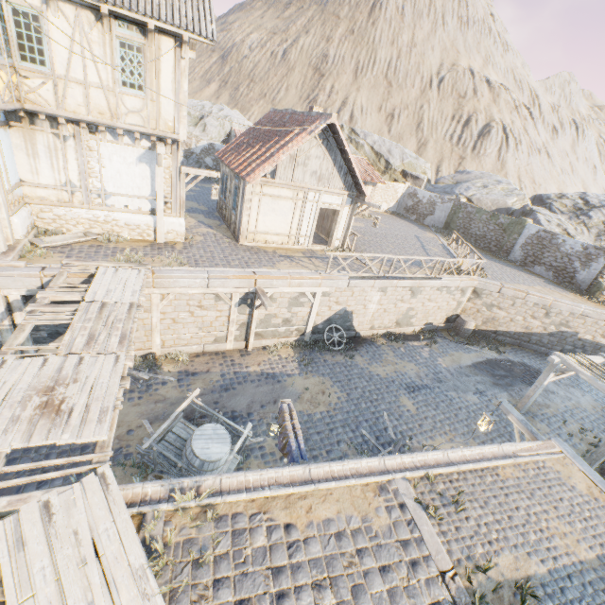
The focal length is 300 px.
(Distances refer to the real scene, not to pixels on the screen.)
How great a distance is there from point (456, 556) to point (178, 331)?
33.3ft

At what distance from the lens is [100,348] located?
21.2 feet

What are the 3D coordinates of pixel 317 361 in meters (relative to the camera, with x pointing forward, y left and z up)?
(13.24, -0.64, -2.59)

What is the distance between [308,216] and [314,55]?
61.9 m

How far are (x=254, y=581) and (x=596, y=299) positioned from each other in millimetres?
24252

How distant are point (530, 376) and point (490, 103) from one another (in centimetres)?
6023

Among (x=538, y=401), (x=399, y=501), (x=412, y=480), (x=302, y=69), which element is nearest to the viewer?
(x=399, y=501)

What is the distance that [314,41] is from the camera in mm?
60312

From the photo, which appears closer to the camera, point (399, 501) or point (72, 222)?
point (399, 501)

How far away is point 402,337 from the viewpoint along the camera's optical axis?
16.3m

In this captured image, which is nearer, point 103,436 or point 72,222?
point 103,436

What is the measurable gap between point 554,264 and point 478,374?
1261 cm

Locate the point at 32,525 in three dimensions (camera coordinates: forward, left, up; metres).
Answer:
(3.71, 3.31, -2.73)

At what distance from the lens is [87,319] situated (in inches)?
279

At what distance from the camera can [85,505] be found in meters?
4.03

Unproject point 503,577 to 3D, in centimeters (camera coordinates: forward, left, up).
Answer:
(455, -302, -413)

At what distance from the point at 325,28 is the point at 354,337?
73283 mm

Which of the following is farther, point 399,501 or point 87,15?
point 87,15

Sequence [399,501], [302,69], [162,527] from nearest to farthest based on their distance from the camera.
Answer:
[162,527], [399,501], [302,69]

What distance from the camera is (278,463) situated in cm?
880

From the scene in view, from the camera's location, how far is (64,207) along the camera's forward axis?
1099cm

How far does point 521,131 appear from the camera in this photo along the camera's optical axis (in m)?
53.2

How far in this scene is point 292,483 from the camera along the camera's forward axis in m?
5.03
